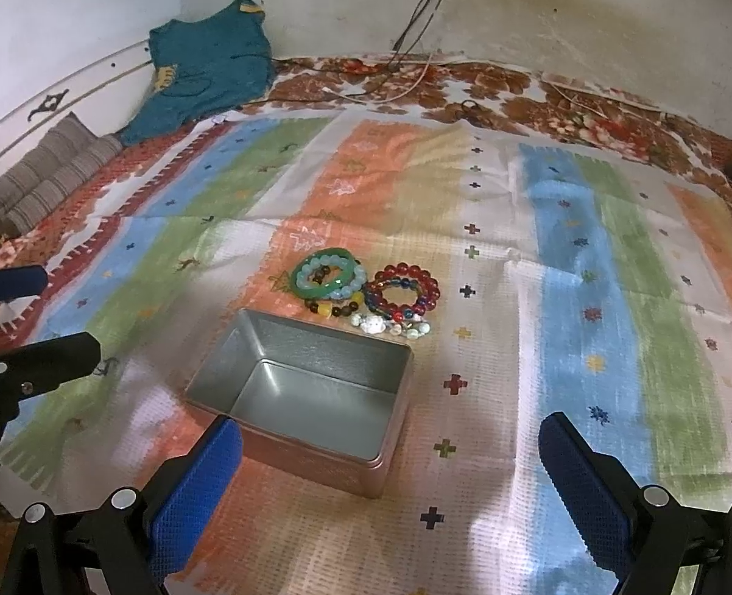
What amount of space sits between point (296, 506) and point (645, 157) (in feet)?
3.066

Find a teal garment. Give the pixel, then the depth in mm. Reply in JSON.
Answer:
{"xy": [209, 61], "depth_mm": 858}

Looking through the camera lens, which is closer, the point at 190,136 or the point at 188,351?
the point at 188,351

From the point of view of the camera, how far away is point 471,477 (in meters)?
0.233

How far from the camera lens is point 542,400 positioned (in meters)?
0.288

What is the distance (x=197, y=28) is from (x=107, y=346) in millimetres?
1099

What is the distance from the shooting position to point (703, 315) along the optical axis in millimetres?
337

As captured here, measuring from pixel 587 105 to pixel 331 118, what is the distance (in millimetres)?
631

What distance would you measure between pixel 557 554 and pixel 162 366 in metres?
0.364

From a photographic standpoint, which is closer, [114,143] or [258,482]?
[258,482]

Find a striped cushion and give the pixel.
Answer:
(44, 170)

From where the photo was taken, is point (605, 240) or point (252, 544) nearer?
point (252, 544)

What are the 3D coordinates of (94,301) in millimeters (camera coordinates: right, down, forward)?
(-350, -1, 389)

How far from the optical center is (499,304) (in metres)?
0.357

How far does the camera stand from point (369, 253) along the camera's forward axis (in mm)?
429

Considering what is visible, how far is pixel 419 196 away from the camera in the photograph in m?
0.502

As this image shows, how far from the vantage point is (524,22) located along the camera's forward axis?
2.437 ft

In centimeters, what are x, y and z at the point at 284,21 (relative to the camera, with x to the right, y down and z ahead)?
(-27.9, -88.0, 93.5)

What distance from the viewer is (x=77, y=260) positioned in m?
0.454
